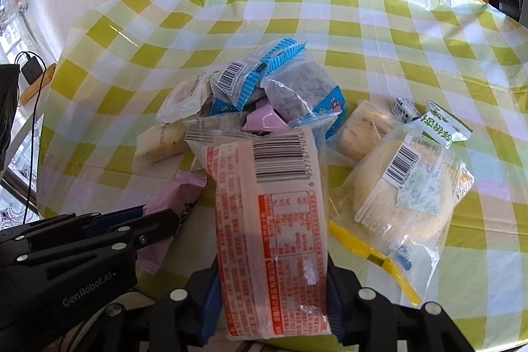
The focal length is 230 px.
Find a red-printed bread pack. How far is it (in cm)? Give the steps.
Pixel: (271, 199)
Endpoints: (217, 238), (326, 225)
Size in pixels = sqrt((326 - 217)^2 + (238 - 225)^2) = 110 px
Real size: about 4.7 cm
Depth = focal length * real size / size in pixels = 230 * 4.7 / 110 = 9.8 cm
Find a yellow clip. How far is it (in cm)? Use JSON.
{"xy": [362, 249], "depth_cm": 13.0}
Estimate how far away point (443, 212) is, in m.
0.113
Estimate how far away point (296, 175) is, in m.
0.098
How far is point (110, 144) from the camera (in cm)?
23.9
